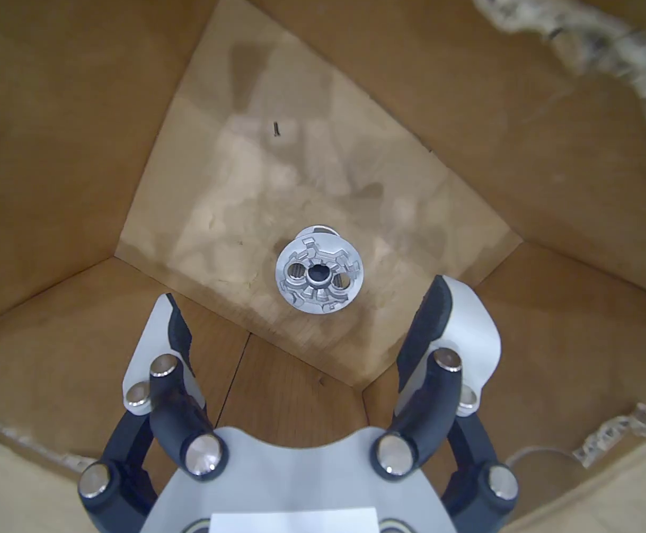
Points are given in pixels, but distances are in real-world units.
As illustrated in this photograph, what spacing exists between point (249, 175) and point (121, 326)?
144mm

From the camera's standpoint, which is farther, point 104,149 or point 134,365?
point 104,149

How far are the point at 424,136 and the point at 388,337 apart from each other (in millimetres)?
184

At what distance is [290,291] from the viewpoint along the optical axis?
0.610 ft

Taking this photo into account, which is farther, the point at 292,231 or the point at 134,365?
the point at 292,231

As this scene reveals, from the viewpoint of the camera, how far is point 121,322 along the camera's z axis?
175 mm

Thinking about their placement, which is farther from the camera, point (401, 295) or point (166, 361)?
point (401, 295)

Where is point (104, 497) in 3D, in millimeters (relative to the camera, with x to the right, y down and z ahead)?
(-55, 59, 57)

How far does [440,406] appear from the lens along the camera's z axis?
7.2 cm

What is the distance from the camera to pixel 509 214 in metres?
0.197

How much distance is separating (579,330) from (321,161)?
0.202m

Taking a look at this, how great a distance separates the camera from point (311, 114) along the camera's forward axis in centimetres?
18.5

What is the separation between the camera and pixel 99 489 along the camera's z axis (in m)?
0.058

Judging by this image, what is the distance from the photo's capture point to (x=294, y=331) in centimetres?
25.5

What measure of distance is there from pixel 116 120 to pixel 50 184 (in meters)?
0.050

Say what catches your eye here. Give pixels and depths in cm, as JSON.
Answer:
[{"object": "spool", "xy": [319, 276], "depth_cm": 18.9}, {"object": "box", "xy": [60, 148], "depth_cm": 11.2}]

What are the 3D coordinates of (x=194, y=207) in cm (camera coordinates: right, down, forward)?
(-10.9, -4.8, 20.7)

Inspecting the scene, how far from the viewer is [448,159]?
187 mm
